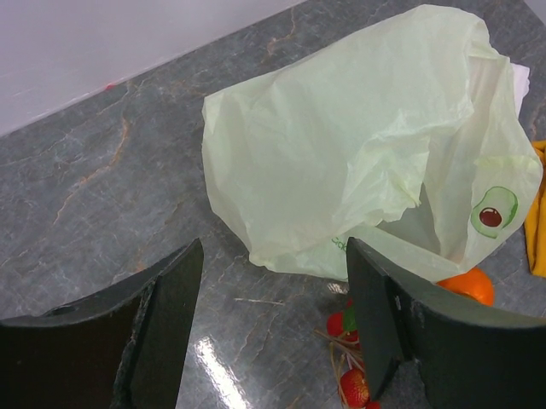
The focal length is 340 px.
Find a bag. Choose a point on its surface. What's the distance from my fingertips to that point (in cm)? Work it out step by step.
Where the fingertips would meet: pixel (274, 247), depth ~ 14.9 cm
Bag: pixel (386, 140), depth ~ 30.4 cm
Ahead = object depth - fingertip depth = 30.4 - 14.9 = 15.5 cm
Right of the fingertips ~ 10.0 cm
Down from the fingertips ~ -7.8 cm
Straight-line distance = sqrt(ahead**2 + right**2 + down**2) = sqrt(15.5**2 + 10.0**2 + (-7.8)**2) = 20.0 cm
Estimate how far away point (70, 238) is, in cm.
44.7
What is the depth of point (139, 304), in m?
0.08
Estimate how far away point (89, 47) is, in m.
0.44
